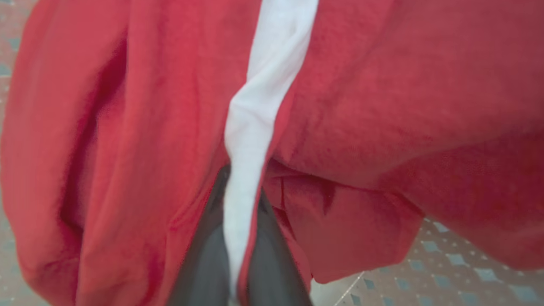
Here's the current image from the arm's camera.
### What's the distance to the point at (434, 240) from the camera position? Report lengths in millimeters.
130 millimeters

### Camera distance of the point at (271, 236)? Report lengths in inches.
2.8 inches

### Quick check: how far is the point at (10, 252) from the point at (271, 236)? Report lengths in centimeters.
14.1 centimeters

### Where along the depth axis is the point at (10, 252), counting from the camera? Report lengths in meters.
0.113 meters

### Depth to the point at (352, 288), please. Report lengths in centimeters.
15.6 centimeters

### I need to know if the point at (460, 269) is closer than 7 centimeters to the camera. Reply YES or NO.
NO

